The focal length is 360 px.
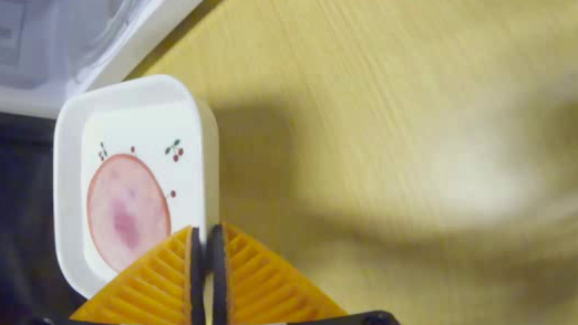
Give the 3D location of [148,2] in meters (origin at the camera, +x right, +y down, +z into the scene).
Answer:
(-0.112, -0.149, 0.247)

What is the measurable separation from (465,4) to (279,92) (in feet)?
0.448

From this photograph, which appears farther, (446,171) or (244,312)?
(446,171)

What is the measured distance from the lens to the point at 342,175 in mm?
210

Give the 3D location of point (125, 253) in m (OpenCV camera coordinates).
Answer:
(-0.096, 0.069, 0.199)

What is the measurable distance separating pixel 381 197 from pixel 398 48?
93 mm

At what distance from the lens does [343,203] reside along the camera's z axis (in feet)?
0.686

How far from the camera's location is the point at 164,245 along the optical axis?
12.9 centimetres

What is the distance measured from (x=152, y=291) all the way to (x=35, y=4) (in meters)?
0.496

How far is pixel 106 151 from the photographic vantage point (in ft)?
0.683

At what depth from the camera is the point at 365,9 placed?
19.2 centimetres

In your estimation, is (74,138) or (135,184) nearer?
(135,184)

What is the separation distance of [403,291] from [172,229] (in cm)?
13.5

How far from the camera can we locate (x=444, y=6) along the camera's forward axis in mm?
164

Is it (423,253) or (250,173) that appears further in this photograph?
(250,173)

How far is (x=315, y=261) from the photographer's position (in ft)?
0.723

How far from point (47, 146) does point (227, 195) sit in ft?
0.800

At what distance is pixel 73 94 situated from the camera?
35.4cm

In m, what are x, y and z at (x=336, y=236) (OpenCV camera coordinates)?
(0.030, 0.051, 0.211)

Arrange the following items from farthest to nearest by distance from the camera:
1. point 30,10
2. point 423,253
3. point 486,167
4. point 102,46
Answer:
point 30,10, point 102,46, point 423,253, point 486,167

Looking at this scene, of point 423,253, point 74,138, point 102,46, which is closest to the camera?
point 423,253

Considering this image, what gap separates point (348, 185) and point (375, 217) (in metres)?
0.028

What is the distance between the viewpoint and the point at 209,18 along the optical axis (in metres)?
0.271
